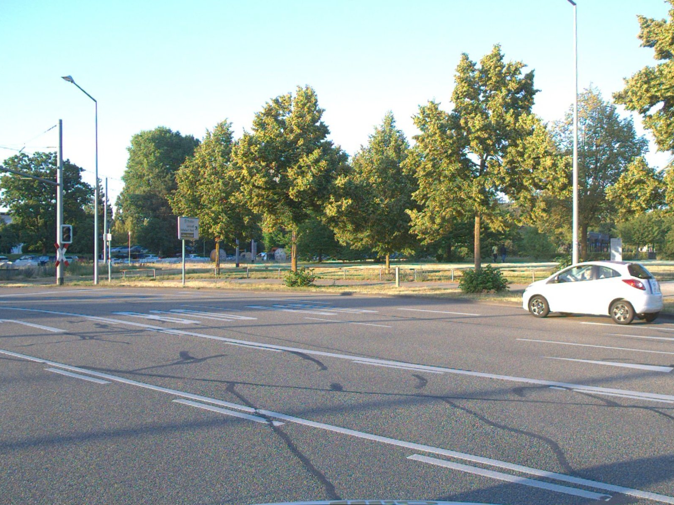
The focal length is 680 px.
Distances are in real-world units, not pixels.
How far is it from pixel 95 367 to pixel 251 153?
895 inches

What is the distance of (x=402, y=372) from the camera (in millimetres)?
9002

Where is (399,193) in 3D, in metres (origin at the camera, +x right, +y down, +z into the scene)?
(3.67, -3.27, 39.59)

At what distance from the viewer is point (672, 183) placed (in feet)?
67.2

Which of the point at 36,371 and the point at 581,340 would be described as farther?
the point at 581,340

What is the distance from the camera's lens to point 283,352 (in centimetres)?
1090

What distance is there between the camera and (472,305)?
2273 cm

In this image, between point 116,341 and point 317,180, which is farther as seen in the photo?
point 317,180

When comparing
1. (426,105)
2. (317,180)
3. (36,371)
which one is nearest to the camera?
(36,371)

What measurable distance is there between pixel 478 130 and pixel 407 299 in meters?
6.42

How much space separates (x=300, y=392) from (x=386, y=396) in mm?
1005

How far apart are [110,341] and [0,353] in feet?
6.21

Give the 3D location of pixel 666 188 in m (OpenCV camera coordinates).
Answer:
(10.45, -1.94, 21.43)

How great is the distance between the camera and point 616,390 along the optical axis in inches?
316

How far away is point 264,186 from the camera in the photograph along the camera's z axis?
103ft

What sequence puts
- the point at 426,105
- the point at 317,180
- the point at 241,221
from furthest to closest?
1. the point at 241,221
2. the point at 317,180
3. the point at 426,105

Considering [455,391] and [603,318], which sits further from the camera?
[603,318]

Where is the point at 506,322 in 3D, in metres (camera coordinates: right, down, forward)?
(4.11, 1.62, 16.46)

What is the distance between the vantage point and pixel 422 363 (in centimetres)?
997

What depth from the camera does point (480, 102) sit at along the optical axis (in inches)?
1052

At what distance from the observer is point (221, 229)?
44.0 m

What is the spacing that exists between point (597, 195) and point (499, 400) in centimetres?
2487

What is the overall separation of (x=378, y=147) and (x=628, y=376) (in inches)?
1244
